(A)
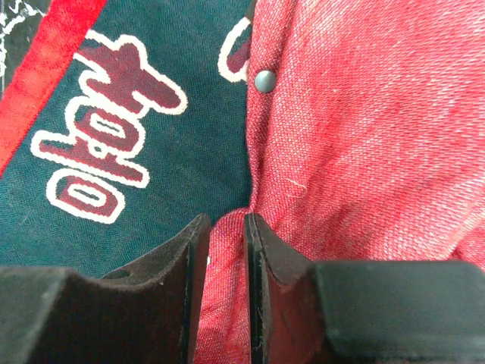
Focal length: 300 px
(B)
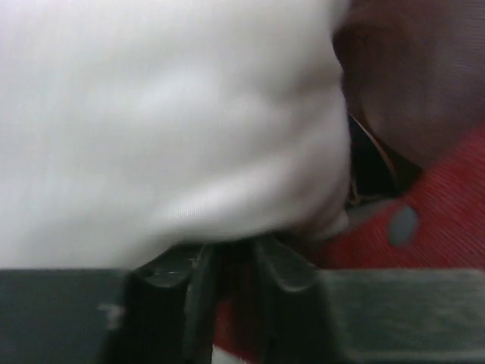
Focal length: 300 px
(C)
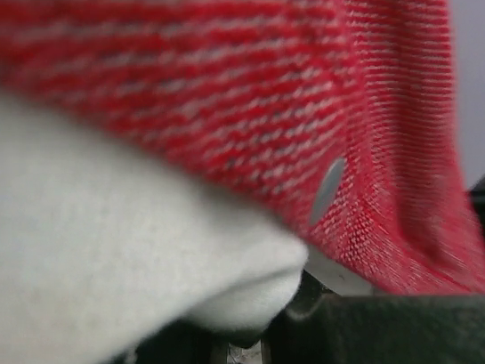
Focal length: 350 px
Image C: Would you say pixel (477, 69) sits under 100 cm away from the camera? yes
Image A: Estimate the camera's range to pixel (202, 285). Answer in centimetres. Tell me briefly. 13.4 cm or so.
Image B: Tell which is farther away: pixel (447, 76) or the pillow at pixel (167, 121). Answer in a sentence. That would be pixel (447, 76).
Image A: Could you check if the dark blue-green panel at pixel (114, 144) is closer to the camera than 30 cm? yes
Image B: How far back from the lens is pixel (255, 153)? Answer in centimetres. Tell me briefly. Roughly 8.6 cm.
